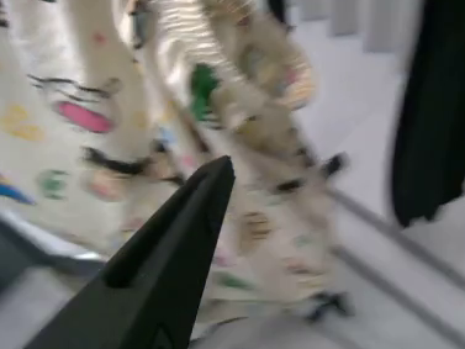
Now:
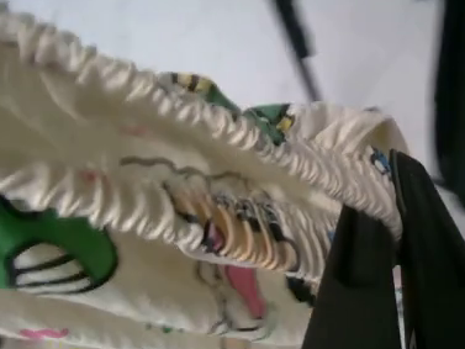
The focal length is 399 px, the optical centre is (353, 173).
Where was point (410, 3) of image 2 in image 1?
[384, 74]
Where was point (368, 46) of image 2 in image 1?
[346, 102]
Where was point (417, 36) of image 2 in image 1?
[391, 102]
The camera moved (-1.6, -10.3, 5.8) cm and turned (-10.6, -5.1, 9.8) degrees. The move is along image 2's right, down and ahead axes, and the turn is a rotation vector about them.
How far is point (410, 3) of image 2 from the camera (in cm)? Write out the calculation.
Match in image 1: (384, 74)
Lens distortion: small
Corrected for the turn = (384, 74) rotated by (10.6, 5.1, -9.8) degrees = (398, -18)
Disparity in y = -18 − 3 = -21 px
Pixels from centre = -18 − 173 = -191 px
Depth = (focal length × move down − pixels from centre × move ahead) / disparity = (399 × (-10.3) − (-191) × 5.8) / (-21) = (-4109.7 − (-1107.8)) / (-21) = -3001.9 / (-21) = 142.9 cm
